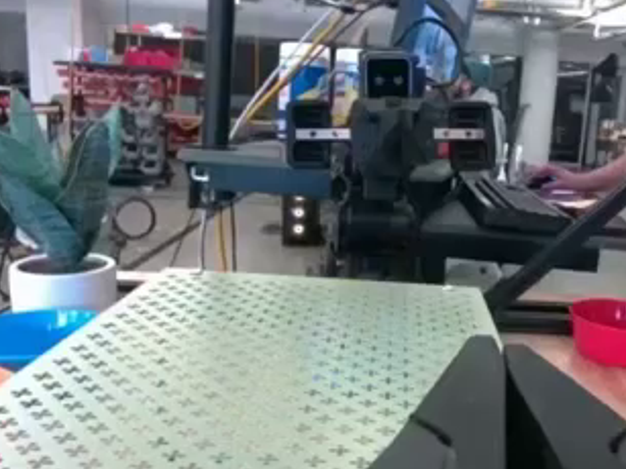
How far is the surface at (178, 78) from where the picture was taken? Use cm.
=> 415.4 centimeters
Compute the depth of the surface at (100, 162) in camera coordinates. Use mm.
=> 650 millimeters
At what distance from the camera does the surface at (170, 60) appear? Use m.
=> 4.227 meters
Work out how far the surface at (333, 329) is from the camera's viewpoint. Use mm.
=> 285 millimeters
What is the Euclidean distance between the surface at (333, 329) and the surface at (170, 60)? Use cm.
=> 417.0 centimeters
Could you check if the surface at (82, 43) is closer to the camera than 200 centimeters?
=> no
